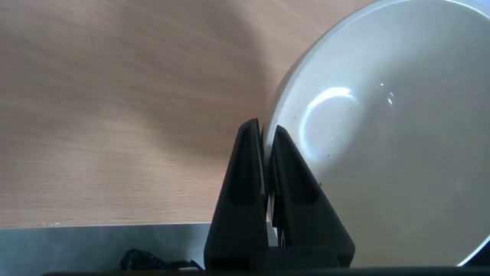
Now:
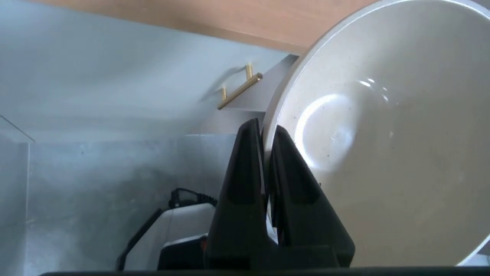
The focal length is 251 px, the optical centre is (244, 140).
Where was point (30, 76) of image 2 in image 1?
out of view
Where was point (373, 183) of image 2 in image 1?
out of view
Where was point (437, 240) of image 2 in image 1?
out of view
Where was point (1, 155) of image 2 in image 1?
out of view
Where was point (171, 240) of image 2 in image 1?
out of view
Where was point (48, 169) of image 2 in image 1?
out of view
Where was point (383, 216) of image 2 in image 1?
out of view
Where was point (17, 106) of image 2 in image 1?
out of view
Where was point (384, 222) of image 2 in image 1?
out of view
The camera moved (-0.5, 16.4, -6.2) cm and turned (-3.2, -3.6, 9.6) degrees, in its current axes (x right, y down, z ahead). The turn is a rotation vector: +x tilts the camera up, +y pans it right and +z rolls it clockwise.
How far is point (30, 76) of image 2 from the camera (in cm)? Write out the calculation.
Match in image 1: out of view, so can't triangulate
Depth by eye ~ 28.2 cm
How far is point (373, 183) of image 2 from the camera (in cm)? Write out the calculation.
Match in image 1: out of view, so can't triangulate
Depth by eye ~ 16.3 cm
